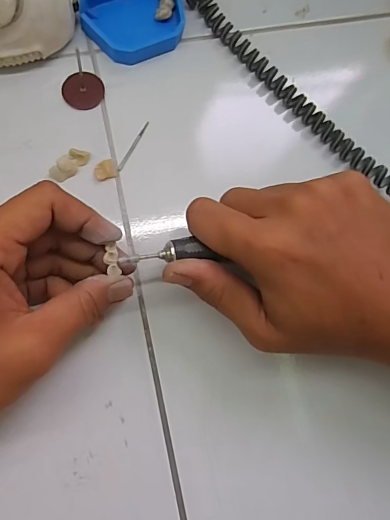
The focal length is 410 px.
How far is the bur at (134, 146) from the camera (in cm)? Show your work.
Endpoints: (149, 123), (118, 170)
True span ≈ 4.1 cm
Span in pixels = √((149 − 118)² + (170 − 123)²) = 56 px
Distance from the camera = focal length × true span ÷ span in pixels = 410 × 4.1 ÷ 56 = 30.0 cm
